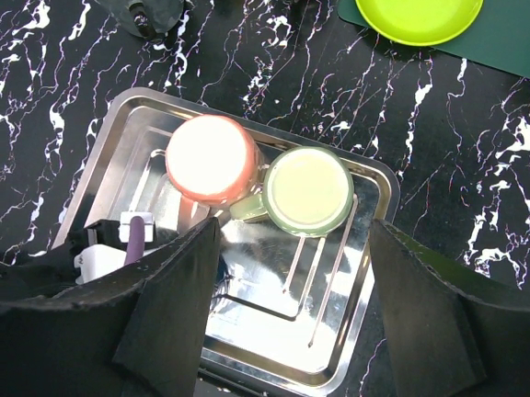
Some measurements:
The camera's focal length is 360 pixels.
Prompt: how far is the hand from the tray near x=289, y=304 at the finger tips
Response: Measured at the fingertips, my distance to the tray near x=289, y=304 is 26.5 centimeters.

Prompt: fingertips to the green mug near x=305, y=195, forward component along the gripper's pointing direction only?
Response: In the pointing direction, the distance still to close between the jaws and the green mug near x=305, y=195 is 11.2 centimeters.

